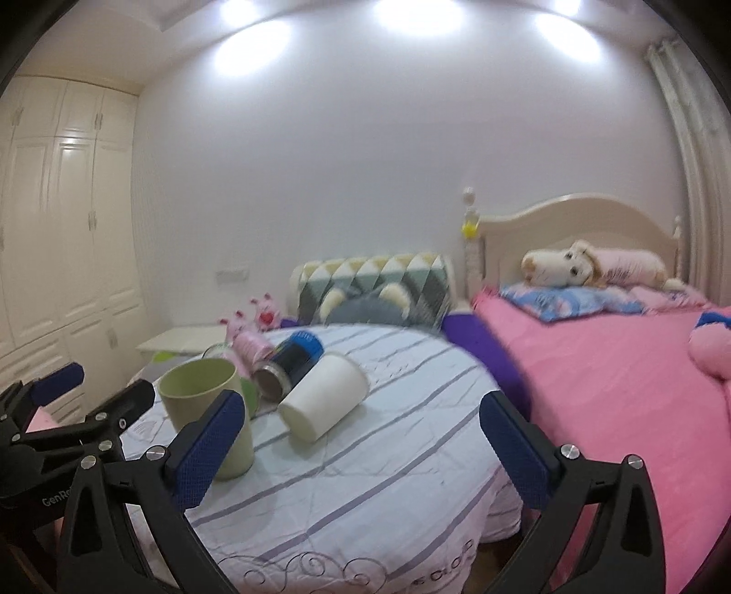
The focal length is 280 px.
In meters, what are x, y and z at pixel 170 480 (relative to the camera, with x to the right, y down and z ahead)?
(-0.054, 0.048, 0.056)

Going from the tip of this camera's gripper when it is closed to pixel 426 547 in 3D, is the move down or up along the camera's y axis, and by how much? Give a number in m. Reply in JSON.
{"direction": "down", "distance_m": 0.127}

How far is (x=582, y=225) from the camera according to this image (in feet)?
3.517

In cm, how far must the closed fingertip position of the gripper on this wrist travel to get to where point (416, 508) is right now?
12.6

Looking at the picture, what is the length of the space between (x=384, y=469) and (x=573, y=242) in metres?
1.486

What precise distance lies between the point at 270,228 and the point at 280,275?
0.835 feet

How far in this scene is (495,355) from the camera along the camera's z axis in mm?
705

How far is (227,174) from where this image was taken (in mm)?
1317

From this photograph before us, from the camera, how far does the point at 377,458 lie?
0.759 ft

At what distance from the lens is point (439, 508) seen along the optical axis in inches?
6.70

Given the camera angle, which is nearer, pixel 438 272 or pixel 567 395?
pixel 567 395

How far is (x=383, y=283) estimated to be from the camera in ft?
3.857

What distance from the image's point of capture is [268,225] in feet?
4.500

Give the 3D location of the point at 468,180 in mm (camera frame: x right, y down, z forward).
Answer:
(511, -624, 1157)

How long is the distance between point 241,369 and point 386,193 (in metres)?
1.144

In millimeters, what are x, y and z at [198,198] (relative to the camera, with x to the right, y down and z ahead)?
(-970, -682, 1387)

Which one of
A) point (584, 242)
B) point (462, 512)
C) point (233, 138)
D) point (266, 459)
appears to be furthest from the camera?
point (233, 138)

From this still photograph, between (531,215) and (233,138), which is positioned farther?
(233,138)

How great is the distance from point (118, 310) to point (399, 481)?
2138mm

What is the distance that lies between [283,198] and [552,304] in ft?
4.292

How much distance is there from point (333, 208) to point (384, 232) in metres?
0.270

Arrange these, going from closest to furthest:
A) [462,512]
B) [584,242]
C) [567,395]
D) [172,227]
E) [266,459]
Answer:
[462,512] → [266,459] → [567,395] → [584,242] → [172,227]

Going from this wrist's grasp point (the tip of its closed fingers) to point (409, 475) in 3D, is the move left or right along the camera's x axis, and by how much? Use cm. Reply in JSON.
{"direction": "right", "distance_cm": 4.0}

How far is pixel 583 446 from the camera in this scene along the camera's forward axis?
347mm

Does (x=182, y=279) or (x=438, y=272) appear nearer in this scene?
(x=438, y=272)

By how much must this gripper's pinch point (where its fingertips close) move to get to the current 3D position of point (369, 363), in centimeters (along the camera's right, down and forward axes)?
(1.4, 4.2, 30.3)

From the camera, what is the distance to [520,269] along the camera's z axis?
1202mm
